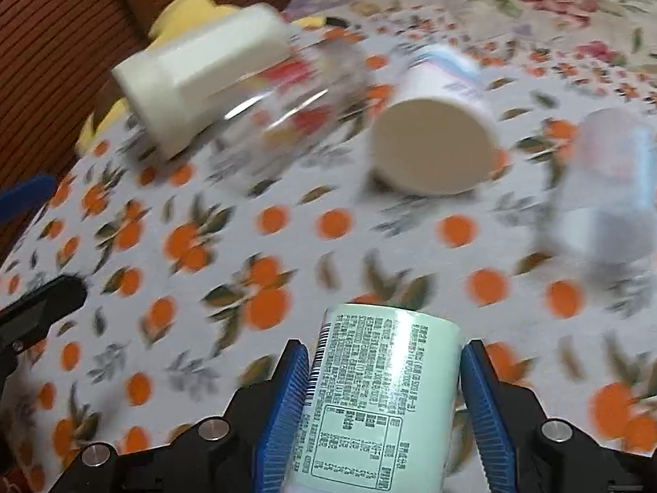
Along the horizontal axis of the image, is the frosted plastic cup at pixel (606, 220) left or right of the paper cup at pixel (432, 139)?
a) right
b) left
a
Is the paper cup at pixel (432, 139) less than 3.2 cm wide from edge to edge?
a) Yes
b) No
b
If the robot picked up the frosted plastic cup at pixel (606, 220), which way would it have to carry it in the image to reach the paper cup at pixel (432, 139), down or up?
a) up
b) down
a
